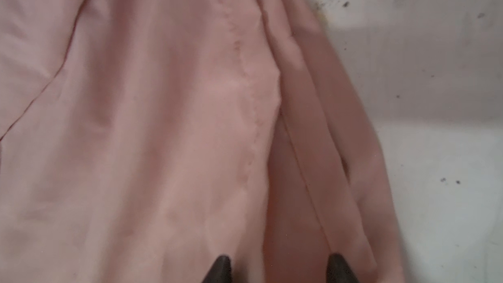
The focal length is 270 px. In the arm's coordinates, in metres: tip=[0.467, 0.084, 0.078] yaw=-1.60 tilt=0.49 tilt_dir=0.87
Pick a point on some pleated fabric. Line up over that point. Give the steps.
Pleated fabric: at (149, 109)
Going straight down, the gripper lands at: (320, 188)
Gap right in the picture ≈ -0.075 m
Gap up in the picture ≈ 0.044 m
Picture right, in the arm's axes = (cos(yaw), sin(yaw)) = (cos(-1.60), sin(-1.60)) = (-0.029, -1.000)
Picture up, in the arm's axes = (-sin(yaw), cos(yaw)) = (1.000, -0.029)
Move = gap right · picture right + gap up · picture up = -0.075 · (-0.029, -1.000) + 0.044 · (1.000, -0.029) = (0.046, 0.074) m
Target = tip + move = (0.467, 0.084) + (0.046, 0.074) = (0.513, 0.158) m
Length of the move = √(0.046² + 0.074²) = 0.087 m
Already lined up (within 0.02 m)? 0.087 ≥ 0.02, so no
